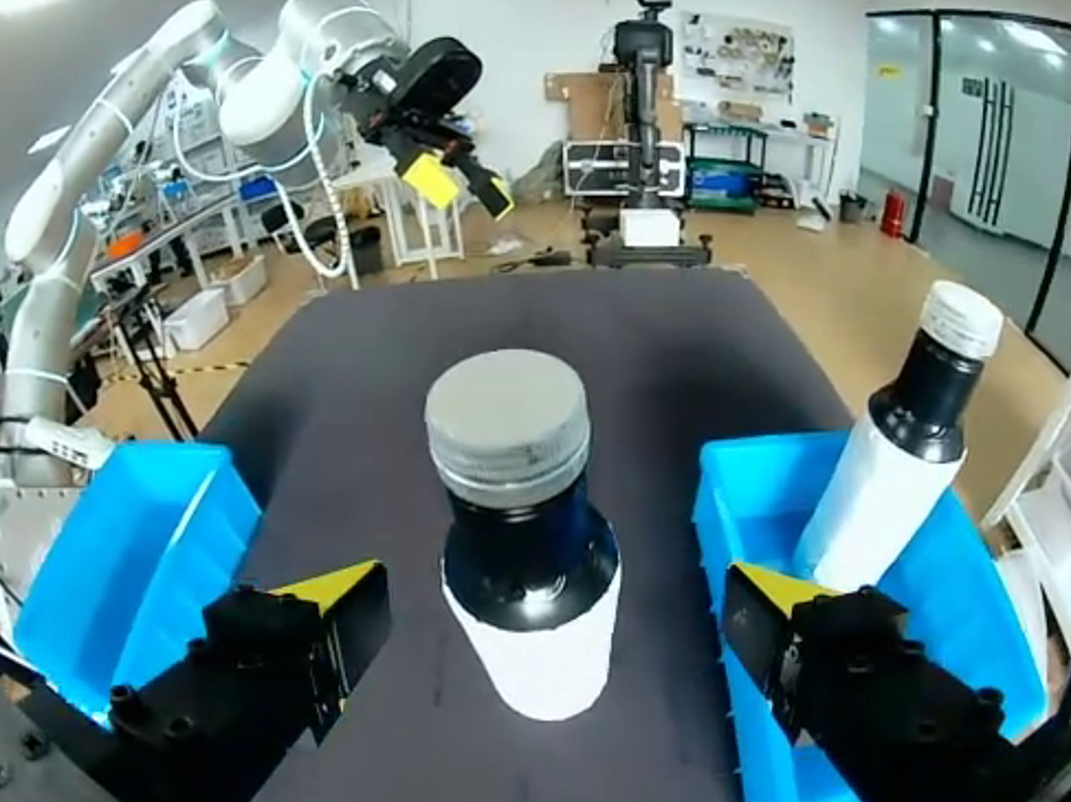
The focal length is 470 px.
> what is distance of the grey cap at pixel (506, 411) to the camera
roughly 10.6 cm
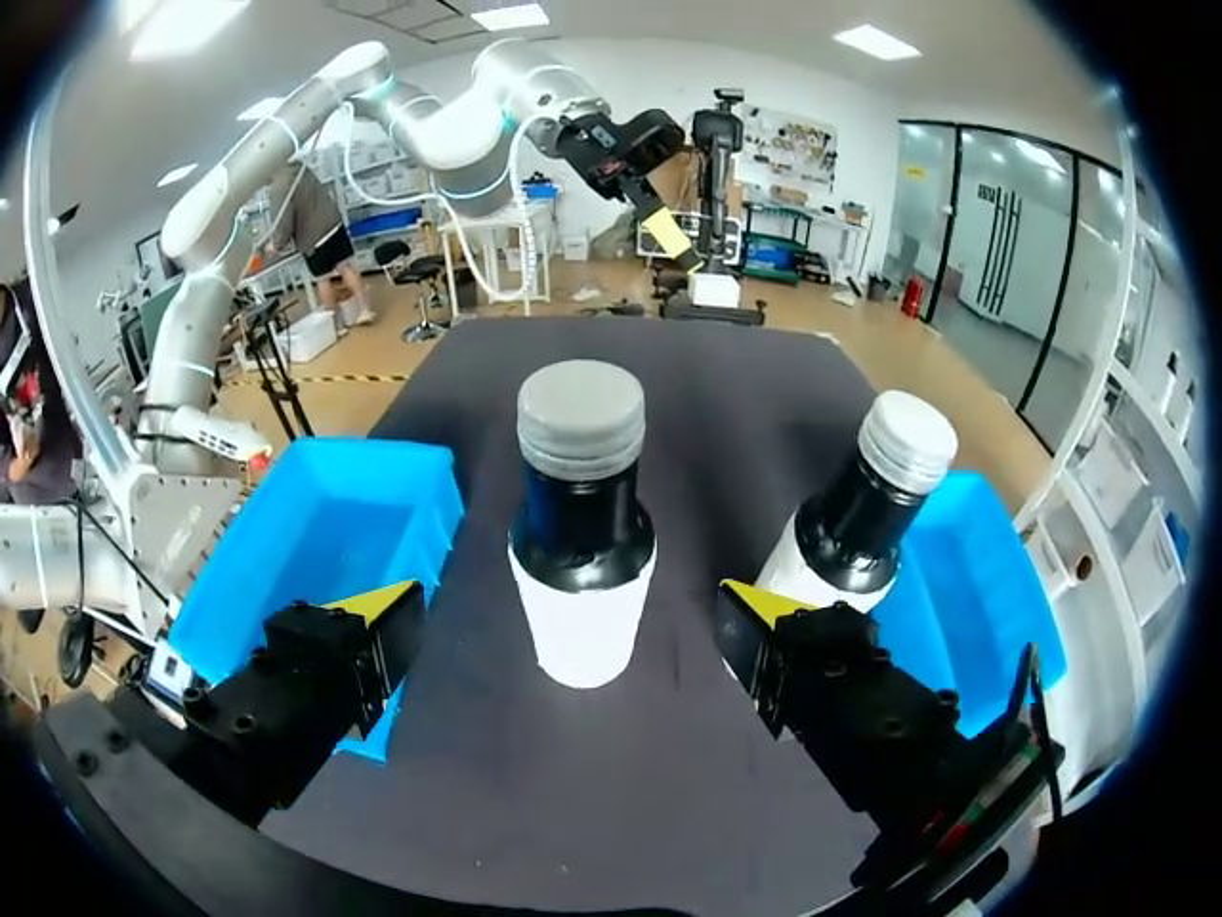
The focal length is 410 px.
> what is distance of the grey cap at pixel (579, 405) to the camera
roughly 11.4 cm
